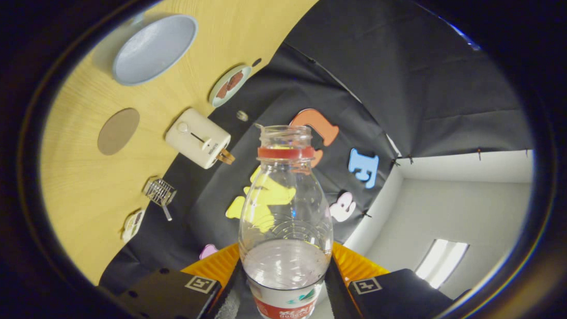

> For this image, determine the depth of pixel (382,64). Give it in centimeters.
73.2 centimeters
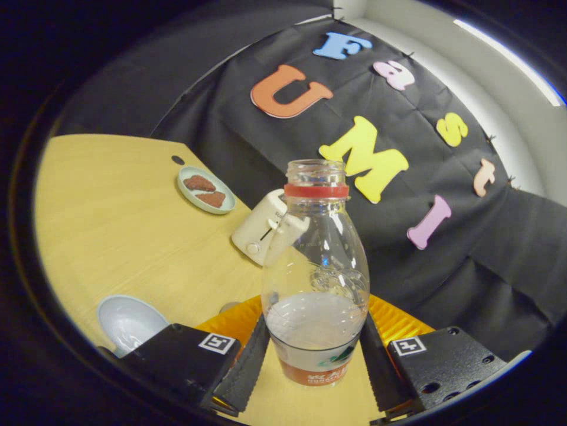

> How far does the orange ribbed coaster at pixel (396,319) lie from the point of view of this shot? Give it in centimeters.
7.9 centimeters
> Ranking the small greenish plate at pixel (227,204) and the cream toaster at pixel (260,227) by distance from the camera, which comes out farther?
the small greenish plate
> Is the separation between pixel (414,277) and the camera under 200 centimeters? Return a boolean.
true
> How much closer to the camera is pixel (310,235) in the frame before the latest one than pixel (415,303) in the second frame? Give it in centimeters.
74.0 centimeters
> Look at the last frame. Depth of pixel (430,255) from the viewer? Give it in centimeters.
77.5 centimeters
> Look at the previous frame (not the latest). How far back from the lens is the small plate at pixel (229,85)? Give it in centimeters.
50.0 centimeters
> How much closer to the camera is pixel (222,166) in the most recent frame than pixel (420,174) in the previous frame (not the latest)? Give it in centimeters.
93.1 centimeters
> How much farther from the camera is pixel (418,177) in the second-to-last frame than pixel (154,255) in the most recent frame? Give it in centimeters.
150.3 centimeters
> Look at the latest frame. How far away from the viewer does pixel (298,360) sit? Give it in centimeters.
8.2 centimeters
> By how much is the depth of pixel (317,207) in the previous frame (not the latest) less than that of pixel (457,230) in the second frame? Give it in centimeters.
66.1 centimeters
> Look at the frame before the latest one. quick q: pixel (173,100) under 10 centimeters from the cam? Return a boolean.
false
